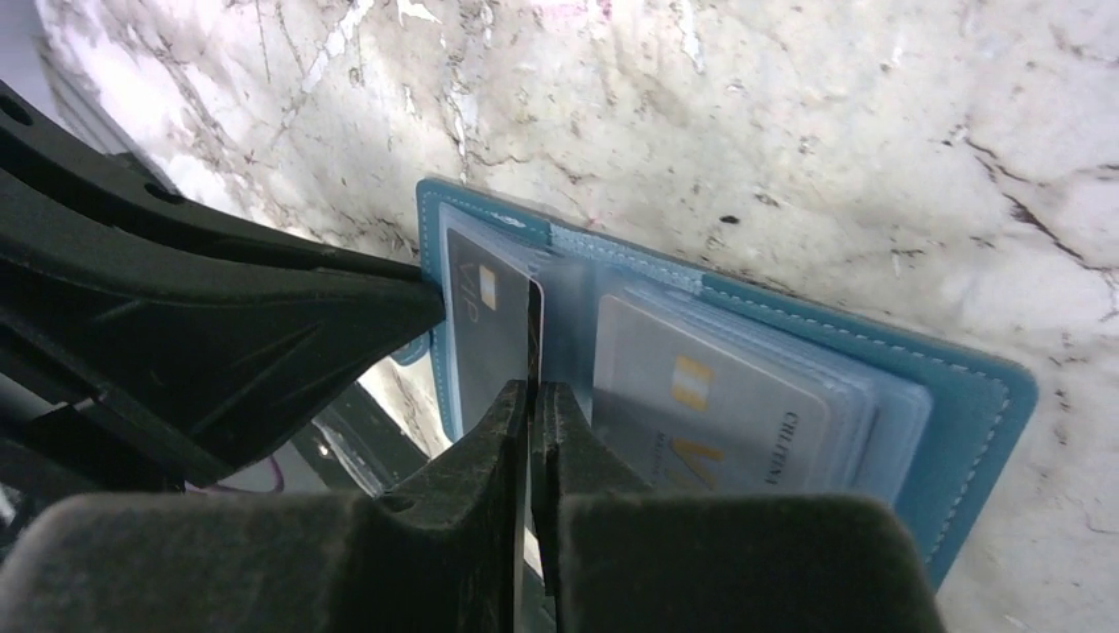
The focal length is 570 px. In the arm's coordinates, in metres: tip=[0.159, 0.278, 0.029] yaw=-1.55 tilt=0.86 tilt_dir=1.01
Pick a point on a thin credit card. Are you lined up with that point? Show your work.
Thin credit card: pixel (713, 418)
Going straight down, the gripper lands at: (582, 366)
Gap right in the image ≈ 0.048 m
Gap up in the image ≈ 0.013 m (measured parallel to the ground, though from here the point appears below the landing spot)
Image right, in the arm's axes = (cos(yaw), sin(yaw)) = (cos(-1.55), sin(-1.55)) = (0.021, -1.000)
Image up, in the arm's axes = (-sin(yaw), cos(yaw)) = (1.000, 0.021)
Move = gap right · image right + gap up · image up = 0.048 · (0.021, -1.000) + 0.013 · (1.000, 0.021) = (0.014, -0.048) m
New position = tip + move = (0.159, 0.278) + (0.014, -0.048) = (0.173, 0.230) m
Distance to move = √(0.014² + (-0.048)²) = 0.050 m
Lined up (within 0.02 m)? 0.050 ≥ 0.02, so no
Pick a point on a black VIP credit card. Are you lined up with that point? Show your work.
Black VIP credit card: pixel (495, 293)
Going straight down, the gripper lands at: (582, 366)
Gap right in the image ≈ -0.022 m
Gap up in the image ≈ 0.019 m
Image right, in the arm's axes = (cos(yaw), sin(yaw)) = (cos(-1.55), sin(-1.55)) = (0.021, -1.000)
Image up, in the arm's axes = (-sin(yaw), cos(yaw)) = (1.000, 0.021)
Move = gap right · image right + gap up · image up = -0.022 · (0.021, -1.000) + 0.019 · (1.000, 0.021) = (0.019, 0.022) m
New position = tip + move = (0.159, 0.278) + (0.019, 0.022) = (0.178, 0.300) m
Distance to move = √(0.019² + 0.022²) = 0.029 m
Lined up (within 0.02 m)? 0.029 ≥ 0.02, so no
